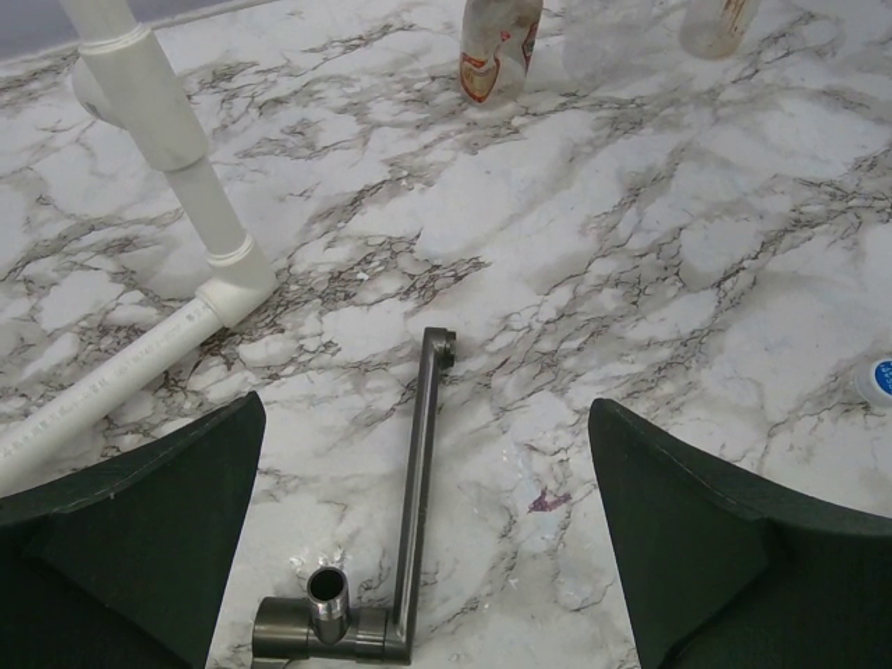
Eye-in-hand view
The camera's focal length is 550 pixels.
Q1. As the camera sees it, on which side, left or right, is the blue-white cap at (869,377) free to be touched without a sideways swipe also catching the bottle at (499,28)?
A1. Right.

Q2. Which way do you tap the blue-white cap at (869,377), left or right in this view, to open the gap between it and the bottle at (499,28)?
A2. Right.

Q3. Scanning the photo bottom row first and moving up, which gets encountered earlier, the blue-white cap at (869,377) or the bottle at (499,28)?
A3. The blue-white cap.

